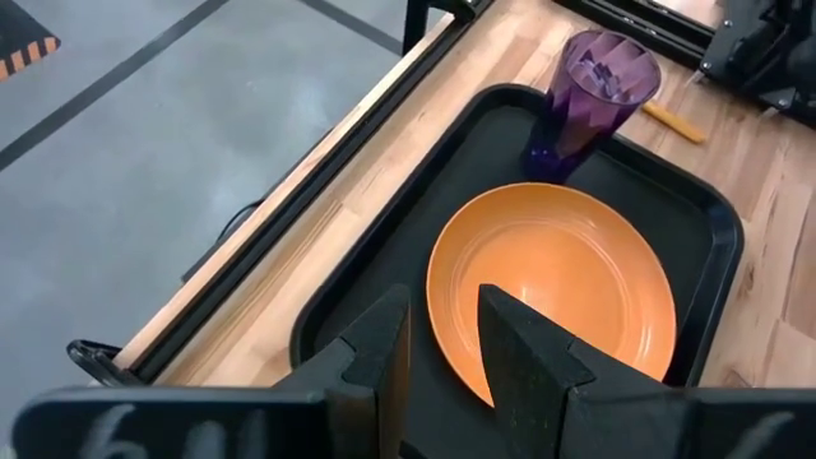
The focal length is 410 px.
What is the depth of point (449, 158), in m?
0.51
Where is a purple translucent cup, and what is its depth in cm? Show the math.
Position in the image: (604, 83)
Opposite edges: (553, 78), (609, 136)
Size in pixels = √((609 − 553)² + (136 − 78)²) = 81 px
Real size ≈ 8.0 cm
Distance from the camera = focal length × real size ÷ size in pixels = 410 × 8.0 ÷ 81 = 40.5 cm
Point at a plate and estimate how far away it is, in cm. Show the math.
Position in the image: (533, 240)
Opposite edges: (429, 305), (662, 270)
Size in pixels = √((662 − 429)² + (305 − 270)²) = 236 px
Real size ≈ 25.0 cm
Distance from the camera = focal length × real size ÷ size in pixels = 410 × 25.0 ÷ 236 = 43.4 cm
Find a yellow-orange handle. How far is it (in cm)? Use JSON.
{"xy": [681, 126], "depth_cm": 55.2}
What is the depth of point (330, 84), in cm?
162.5
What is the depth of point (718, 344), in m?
0.44
